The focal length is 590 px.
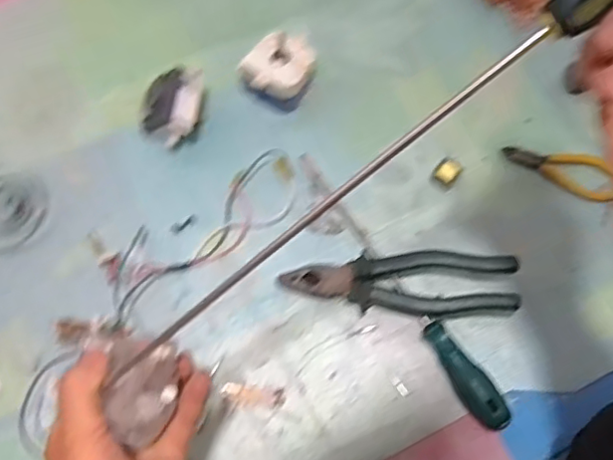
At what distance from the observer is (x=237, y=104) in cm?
57.3

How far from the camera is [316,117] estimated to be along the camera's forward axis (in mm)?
569

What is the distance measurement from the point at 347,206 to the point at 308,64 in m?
0.14

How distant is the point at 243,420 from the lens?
0.48 meters

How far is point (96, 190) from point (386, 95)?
0.945 ft

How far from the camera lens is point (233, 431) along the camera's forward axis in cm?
48.2

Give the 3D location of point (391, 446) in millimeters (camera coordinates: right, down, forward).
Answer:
(68, 174, 475)

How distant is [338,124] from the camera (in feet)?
1.85

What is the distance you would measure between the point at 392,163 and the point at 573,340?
0.720 feet

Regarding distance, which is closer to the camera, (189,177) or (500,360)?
(500,360)

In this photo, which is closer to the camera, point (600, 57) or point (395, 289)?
point (600, 57)

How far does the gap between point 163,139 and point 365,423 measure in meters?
0.31

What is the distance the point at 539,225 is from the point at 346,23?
280 mm

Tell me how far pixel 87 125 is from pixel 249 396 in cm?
30.0

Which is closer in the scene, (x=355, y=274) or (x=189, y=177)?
(x=355, y=274)

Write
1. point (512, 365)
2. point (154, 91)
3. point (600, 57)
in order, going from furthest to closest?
point (154, 91), point (512, 365), point (600, 57)

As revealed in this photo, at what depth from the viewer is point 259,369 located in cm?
50.0

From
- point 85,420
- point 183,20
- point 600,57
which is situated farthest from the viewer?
point 183,20

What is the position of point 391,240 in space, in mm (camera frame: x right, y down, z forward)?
(76, 9, 528)

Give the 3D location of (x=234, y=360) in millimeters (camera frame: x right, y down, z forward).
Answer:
(-61, 111, 504)

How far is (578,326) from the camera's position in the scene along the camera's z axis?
1.652ft

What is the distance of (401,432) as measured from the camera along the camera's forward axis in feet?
1.57

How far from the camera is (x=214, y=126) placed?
0.56 meters
